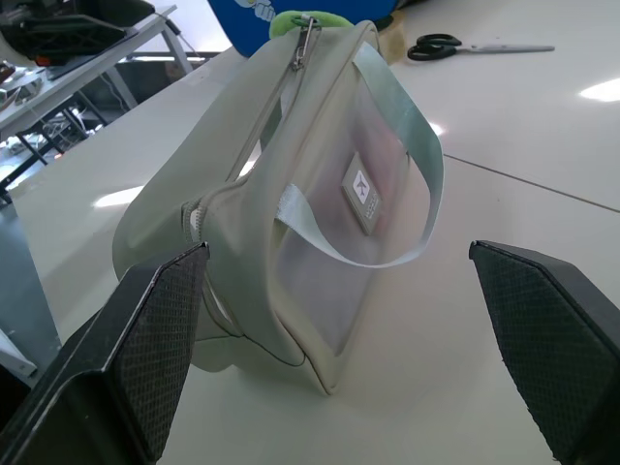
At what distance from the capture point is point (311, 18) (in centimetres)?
27.4

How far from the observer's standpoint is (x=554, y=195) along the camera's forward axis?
0.982 feet

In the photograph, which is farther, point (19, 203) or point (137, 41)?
point (137, 41)

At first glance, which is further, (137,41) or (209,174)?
(137,41)

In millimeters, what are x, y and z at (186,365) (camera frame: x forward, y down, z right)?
(83, 29, -26)

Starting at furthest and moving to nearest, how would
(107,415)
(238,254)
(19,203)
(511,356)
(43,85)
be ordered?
(43,85), (19,203), (238,254), (511,356), (107,415)

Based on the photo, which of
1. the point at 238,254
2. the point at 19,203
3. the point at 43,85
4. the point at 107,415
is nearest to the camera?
the point at 107,415

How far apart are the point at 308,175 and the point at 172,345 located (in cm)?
13.6

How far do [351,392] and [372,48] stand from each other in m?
0.23

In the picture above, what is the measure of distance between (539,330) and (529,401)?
0.051 feet

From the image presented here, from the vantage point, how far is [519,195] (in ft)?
1.02

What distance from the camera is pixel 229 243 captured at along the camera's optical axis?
163 millimetres

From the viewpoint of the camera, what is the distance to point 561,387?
68mm

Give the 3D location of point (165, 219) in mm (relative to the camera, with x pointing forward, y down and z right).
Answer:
(170, -6, -63)

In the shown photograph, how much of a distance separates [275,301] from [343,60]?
0.16 meters

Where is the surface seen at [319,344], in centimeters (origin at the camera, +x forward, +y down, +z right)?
(21.7, 6.4, 0.7)

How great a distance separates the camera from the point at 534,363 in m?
0.07

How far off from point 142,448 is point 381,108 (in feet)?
0.81

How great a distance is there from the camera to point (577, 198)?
0.957 feet

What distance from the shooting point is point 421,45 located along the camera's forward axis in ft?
1.76

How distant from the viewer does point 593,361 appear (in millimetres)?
60

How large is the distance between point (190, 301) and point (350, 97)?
0.630 feet

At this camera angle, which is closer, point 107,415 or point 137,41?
point 107,415
